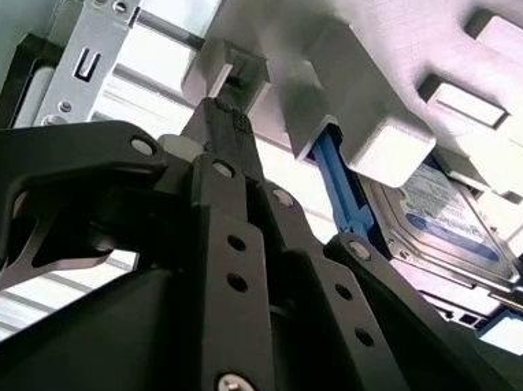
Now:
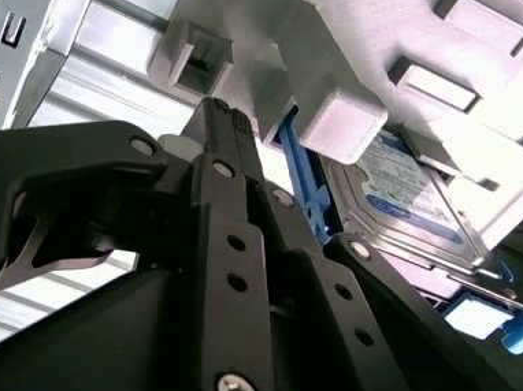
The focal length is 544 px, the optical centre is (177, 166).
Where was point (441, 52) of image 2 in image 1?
[471, 70]
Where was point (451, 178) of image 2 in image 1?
[480, 193]
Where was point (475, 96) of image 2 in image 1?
[504, 112]
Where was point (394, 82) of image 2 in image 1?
[425, 99]
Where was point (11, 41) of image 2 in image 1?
[84, 75]
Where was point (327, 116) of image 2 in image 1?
[379, 143]
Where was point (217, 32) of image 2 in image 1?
[251, 50]
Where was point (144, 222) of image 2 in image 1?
moved
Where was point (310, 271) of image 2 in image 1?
on the gripper
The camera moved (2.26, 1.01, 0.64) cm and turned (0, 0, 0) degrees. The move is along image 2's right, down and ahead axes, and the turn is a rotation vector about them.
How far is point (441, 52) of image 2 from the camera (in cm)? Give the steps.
Match in image 1: (471, 70)
Lens distortion: small
With the camera's turn undone = (471, 70) rotated by (0, 0, 0) degrees = (471, 70)
Parallax in x = 471 - 441 = 30 px
Pixels from centre = 471 - 177 = 294 px
Depth = (focal length * move right - pixels from centre * move ahead) / parallax = (544 * 2.26 - 294 * 0.64) / 30 = (1229.44 - 188.16) / 30 = 1041.28 / 30 = 34.7 cm
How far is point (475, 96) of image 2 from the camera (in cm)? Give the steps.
Match in image 1: (504, 112)
Lens distortion: small
With the camera's turn undone = (504, 112) rotated by (0, 0, 0) degrees = (504, 112)
Parallax in x = 504 - 475 = 29 px
Pixels from centre = 504 - 177 = 327 px
Depth = (focal length * move right - pixels from centre * move ahead) / parallax = (544 * 2.26 - 327 * 0.64) / 29 = (1229.44 - 209.28) / 29 = 1020.16 / 29 = 35.2 cm
